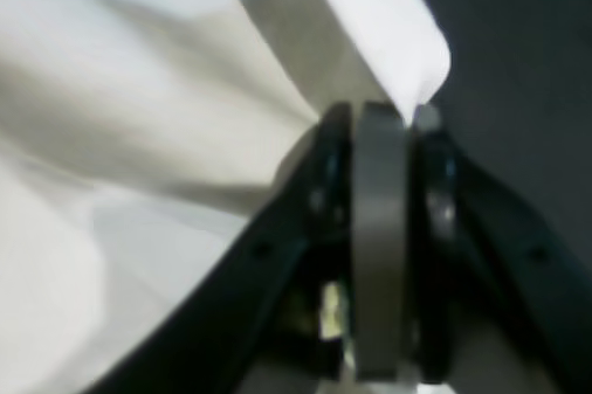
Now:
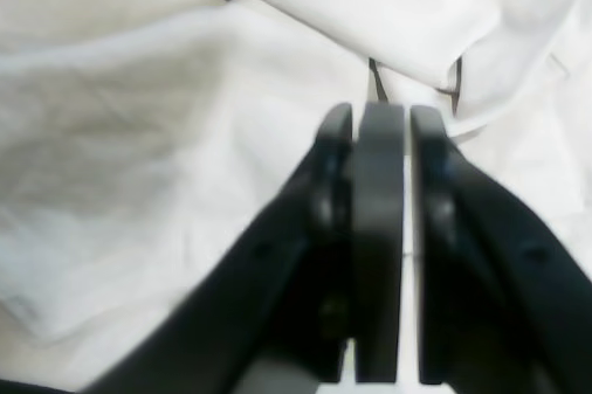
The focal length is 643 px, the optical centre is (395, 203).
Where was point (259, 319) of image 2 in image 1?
on the gripper
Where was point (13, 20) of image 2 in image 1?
out of view
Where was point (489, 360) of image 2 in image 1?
on the gripper
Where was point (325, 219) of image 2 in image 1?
on the gripper
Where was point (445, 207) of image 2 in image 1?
on the gripper
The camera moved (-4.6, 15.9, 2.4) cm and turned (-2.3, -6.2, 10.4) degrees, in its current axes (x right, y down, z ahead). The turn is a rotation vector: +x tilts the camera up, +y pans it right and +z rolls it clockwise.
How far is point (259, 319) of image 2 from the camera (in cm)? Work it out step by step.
In image 1: it moves with the camera, so can't triangulate
Depth by eye ≈ 7.1 cm
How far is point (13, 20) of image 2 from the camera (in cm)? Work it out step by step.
In image 1: out of view, so can't triangulate
Depth by eye ≈ 17.9 cm
